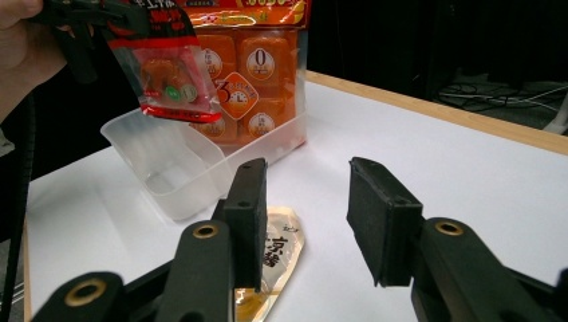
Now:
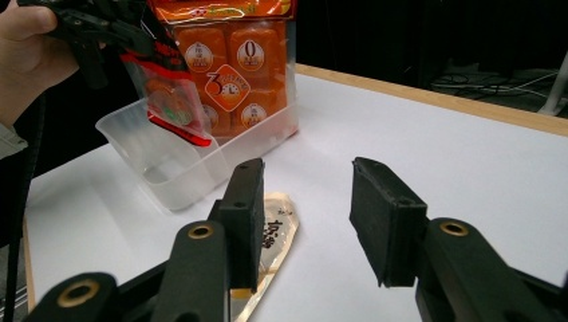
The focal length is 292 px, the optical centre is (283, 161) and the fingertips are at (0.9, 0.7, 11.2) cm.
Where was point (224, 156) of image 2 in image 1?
[229, 165]
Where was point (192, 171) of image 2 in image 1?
[197, 180]
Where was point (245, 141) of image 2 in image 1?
[252, 151]
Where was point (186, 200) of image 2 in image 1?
[190, 210]
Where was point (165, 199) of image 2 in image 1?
[168, 208]
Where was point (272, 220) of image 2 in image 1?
[277, 236]
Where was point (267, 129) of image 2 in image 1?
[274, 140]
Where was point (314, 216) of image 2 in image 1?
[320, 233]
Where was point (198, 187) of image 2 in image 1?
[203, 197]
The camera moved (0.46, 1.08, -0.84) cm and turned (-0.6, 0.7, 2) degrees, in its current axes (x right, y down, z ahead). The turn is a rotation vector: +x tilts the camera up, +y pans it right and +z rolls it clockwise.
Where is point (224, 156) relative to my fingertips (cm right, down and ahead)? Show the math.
Same point in image 1: (229, 165)
Lens distortion: small
With the camera's turn undone = (229, 165) rotated by (0.6, -0.7, -2) degrees = (225, 164)
Shift in y = 164 - 156 = 8 px, too small to triangulate
Estimated depth: about 34.1 cm
Right of the camera = (x - centre x) * depth / focal length = (224 - 283) * 34.1 / 292 = -6.9 cm
Down from the camera = (y - centre y) * depth / focal length = (156 - 161) * 34.1 / 292 = -0.6 cm
Offset = (right, down, depth) - fingertips = (-6.9, -0.6, 34.1) - (0.9, 0.7, 11.2) = (-7.8, -1.3, 22.9) cm
Between the fingers? no
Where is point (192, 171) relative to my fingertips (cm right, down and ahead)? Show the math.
Same point in image 1: (197, 180)
Lens distortion: small
With the camera's turn undone = (197, 180) rotated by (0.6, -0.7, -2) degrees = (194, 180)
Shift in y = 180 - 171 = 9 px, too small to triangulate
Estimated depth: about 31.5 cm
Right of the camera = (x - centre x) * depth / focal length = (192 - 283) * 31.5 / 292 = -9.8 cm
Down from the camera = (y - centre y) * depth / focal length = (171 - 161) * 31.5 / 292 = 1.1 cm
Offset = (right, down, depth) - fingertips = (-9.8, 1.1, 31.5) - (0.9, 0.7, 11.2) = (-10.7, 0.4, 20.3) cm
Between the fingers? no
